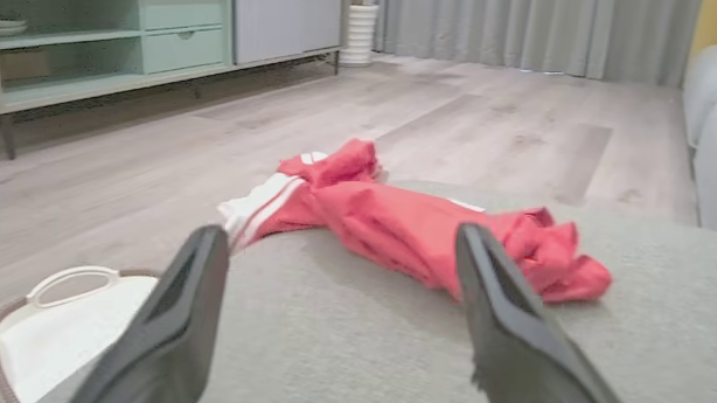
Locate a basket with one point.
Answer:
[58, 331]

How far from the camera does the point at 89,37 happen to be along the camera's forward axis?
5.796 ft

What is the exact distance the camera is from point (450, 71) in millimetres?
3430

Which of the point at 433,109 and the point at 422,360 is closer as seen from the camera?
the point at 422,360

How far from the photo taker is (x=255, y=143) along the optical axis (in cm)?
192.5

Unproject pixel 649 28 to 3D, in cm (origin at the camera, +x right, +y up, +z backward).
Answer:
(169.9, 101.2, -335.3)

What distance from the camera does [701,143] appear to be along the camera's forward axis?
149.1 cm

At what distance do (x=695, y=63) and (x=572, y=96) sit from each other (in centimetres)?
62.7

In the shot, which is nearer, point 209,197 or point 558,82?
point 209,197

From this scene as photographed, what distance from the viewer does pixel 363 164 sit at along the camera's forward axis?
469 millimetres

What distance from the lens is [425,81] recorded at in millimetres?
3104

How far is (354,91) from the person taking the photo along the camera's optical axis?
277.6cm

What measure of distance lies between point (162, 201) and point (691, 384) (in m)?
1.333

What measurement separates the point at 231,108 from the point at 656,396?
221.4 cm

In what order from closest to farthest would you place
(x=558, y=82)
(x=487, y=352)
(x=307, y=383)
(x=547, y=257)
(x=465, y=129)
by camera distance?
1. (x=487, y=352)
2. (x=307, y=383)
3. (x=547, y=257)
4. (x=465, y=129)
5. (x=558, y=82)

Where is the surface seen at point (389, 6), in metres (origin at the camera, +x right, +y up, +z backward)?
(0.216, 1.369, -3.993)

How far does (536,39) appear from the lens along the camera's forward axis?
3622mm

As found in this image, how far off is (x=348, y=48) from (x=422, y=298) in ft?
10.452
